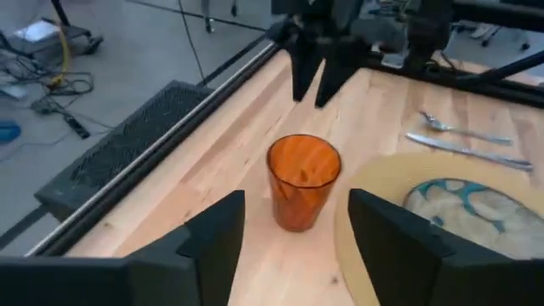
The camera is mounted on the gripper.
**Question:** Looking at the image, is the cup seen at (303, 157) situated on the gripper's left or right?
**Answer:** right

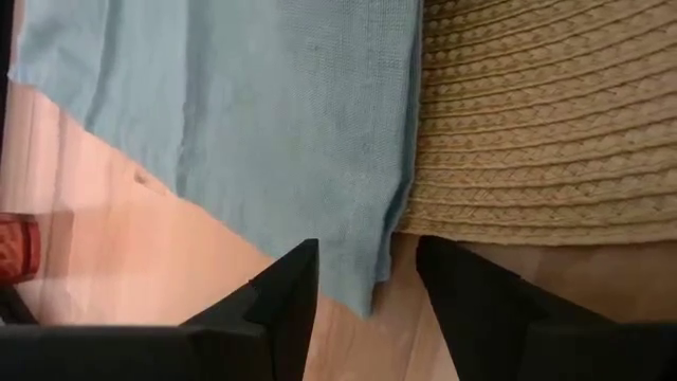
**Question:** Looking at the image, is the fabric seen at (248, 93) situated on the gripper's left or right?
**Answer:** left

